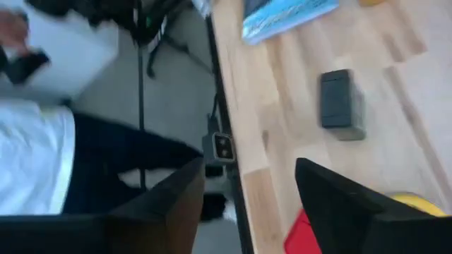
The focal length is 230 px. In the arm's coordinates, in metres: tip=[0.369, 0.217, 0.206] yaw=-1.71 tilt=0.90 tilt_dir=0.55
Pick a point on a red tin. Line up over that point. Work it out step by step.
Red tin: pixel (304, 236)
Spot straight below the gripper: (353, 184)
Offset right in the picture: about -0.031 m
Offset up in the picture: about -0.050 m
Picture right, in the arm's axes = (cos(yaw), sin(yaw)) = (cos(-1.71), sin(-1.71)) = (-0.139, -0.990)
Picture up, in the arm's axes = (-sin(yaw), cos(yaw)) = (0.990, -0.139)
Move = offset right * picture right + offset up * picture up = -0.031 * (-0.139, -0.990) + (-0.050) * (0.990, -0.139) = (-0.045, 0.038) m
New position = tip + move = (0.369, 0.217) + (-0.045, 0.038) = (0.324, 0.255) m
Distance to move = sqrt((-0.045)^2 + 0.038^2) = 0.059 m
Lined up before the move (within 0.02 m)? 0.059 >= 0.02, so no
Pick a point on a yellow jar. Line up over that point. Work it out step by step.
Yellow jar: pixel (416, 200)
Spot straight below the gripper: (353, 184)
Offset right in the picture: about 0.057 m
Offset up in the picture: about -0.016 m
Picture right, in the arm's axes = (cos(yaw), sin(yaw)) = (cos(-1.71), sin(-1.71)) = (-0.139, -0.990)
Picture up, in the arm's axes = (-sin(yaw), cos(yaw)) = (0.990, -0.139)
Move = offset right * picture right + offset up * picture up = 0.057 * (-0.139, -0.990) + (-0.016) * (0.990, -0.139) = (-0.024, -0.054) m
New position = tip + move = (0.369, 0.217) + (-0.024, -0.054) = (0.345, 0.163) m
Distance to move = sqrt((-0.024)^2 + (-0.054)^2) = 0.059 m
Lined up before the move (within 0.02 m)? 0.059 >= 0.02, so no
